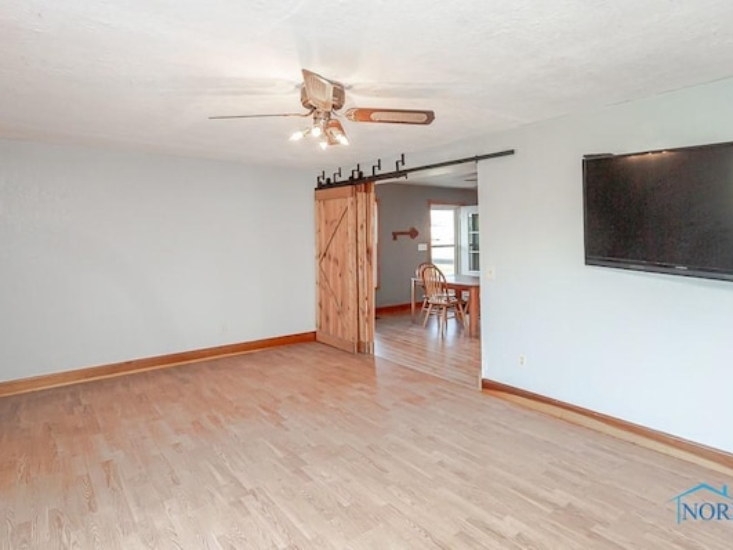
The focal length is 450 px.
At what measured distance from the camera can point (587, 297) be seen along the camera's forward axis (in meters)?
3.31

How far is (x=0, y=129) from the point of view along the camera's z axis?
379 cm

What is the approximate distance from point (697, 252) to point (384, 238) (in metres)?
5.93

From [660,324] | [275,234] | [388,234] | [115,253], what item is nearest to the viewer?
[660,324]

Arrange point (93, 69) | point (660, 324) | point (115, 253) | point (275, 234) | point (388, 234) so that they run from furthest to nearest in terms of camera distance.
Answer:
point (388, 234) → point (275, 234) → point (115, 253) → point (660, 324) → point (93, 69)

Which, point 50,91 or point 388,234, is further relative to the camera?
point 388,234

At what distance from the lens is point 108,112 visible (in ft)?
10.8

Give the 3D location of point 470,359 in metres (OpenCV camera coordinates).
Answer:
(1.19, 0.97, 5.08)

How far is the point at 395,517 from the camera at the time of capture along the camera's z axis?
2254 mm

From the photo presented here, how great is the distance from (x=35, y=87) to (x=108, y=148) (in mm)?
1960

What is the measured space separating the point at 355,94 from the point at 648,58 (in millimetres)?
1646

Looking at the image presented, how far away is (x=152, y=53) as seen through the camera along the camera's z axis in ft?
7.40

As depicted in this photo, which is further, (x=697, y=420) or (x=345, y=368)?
(x=345, y=368)

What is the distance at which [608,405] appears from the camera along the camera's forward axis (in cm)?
321

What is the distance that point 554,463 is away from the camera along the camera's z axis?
9.03 feet

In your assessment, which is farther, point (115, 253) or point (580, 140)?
point (115, 253)

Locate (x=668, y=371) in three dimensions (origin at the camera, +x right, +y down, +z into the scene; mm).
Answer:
(2000, 634, 2889)

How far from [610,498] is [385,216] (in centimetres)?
639

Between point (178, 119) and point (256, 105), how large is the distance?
0.77m

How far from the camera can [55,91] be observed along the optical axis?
2852 millimetres

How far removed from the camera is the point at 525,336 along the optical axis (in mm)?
3755

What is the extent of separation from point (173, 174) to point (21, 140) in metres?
1.34

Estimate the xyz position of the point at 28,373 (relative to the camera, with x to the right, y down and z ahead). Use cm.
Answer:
(-321, 94, 437)
